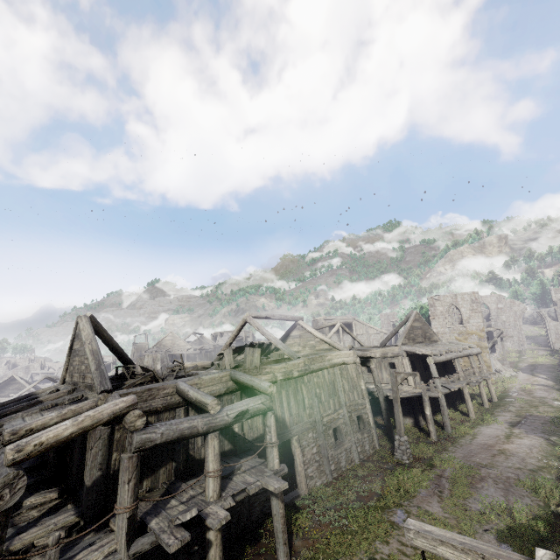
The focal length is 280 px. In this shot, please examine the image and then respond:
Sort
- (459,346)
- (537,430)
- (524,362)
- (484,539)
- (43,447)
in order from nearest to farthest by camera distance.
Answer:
(43,447)
(484,539)
(537,430)
(459,346)
(524,362)

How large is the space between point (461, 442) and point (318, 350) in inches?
401

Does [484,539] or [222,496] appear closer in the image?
[222,496]

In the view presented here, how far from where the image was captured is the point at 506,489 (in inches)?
471

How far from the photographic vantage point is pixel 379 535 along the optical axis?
9.52 metres

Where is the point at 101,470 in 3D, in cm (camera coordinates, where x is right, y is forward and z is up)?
(-507, 796, -541)

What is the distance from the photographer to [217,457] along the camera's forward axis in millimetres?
8148

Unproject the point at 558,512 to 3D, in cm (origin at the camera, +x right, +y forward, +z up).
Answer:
(1053, 1058, -878)

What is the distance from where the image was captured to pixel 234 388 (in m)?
11.5

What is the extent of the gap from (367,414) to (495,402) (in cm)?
1809

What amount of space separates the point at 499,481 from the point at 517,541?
4.48 meters

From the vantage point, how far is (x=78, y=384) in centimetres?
1177

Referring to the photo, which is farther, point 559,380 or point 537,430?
point 559,380

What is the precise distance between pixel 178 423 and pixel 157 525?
2.25 m

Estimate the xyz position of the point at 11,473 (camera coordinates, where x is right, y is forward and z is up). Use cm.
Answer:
(-509, 531, -368)

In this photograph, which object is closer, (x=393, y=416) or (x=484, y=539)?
(x=484, y=539)

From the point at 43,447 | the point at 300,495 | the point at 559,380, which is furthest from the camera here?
the point at 559,380

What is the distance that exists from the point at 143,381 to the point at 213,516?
6222mm

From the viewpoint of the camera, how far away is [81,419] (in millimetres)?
6551

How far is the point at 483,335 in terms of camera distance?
117 feet

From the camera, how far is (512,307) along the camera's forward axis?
53.1 metres

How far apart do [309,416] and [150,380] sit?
304 inches

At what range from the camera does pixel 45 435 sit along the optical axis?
606 cm
